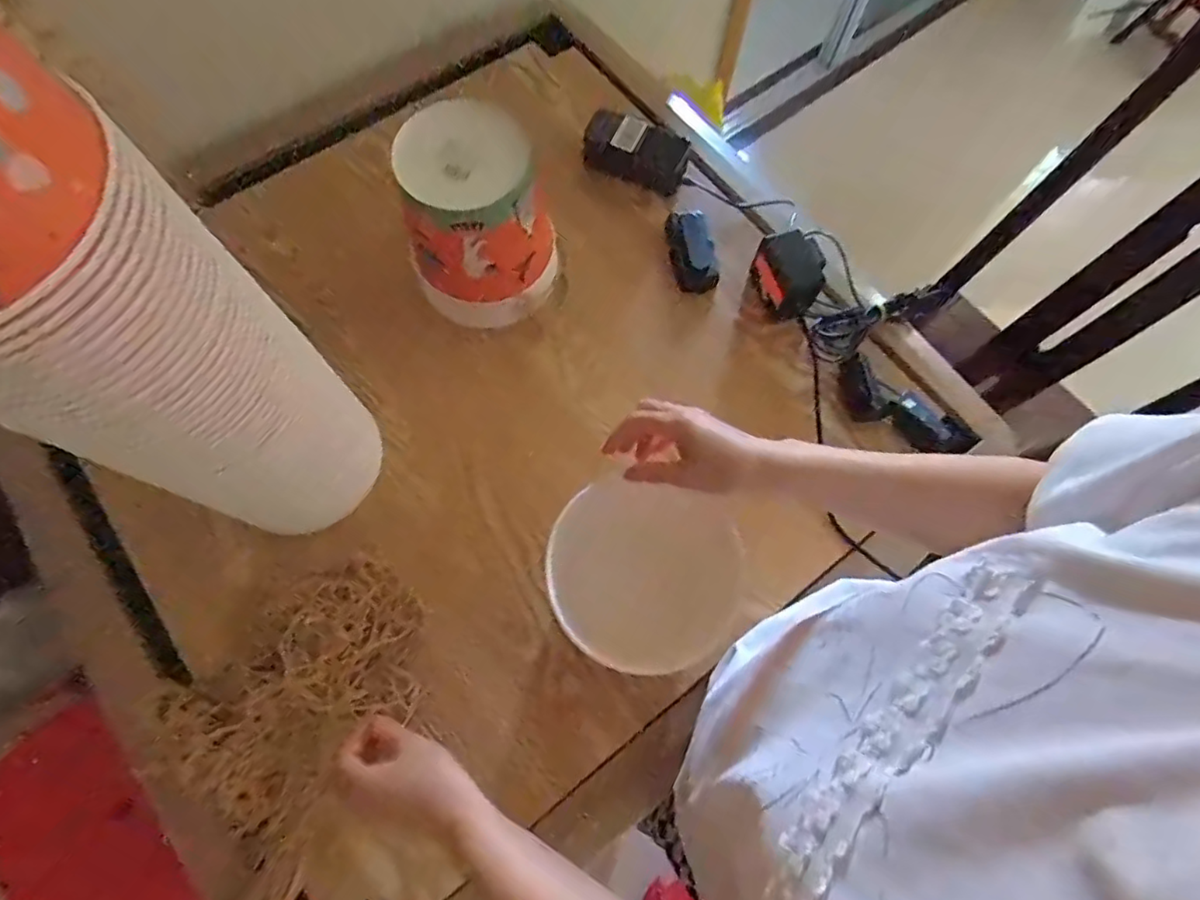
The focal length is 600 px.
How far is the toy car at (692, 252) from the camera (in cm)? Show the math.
Edge pixels: (684, 211), (699, 294)
True size ≈ 10.3 cm
Apparent size = √((699 - 684)² + (294 - 211)²) = 84 px
Distance from the camera = focal length · true size / apparent size = 600 · 10.3 / 84 = 73.6 cm
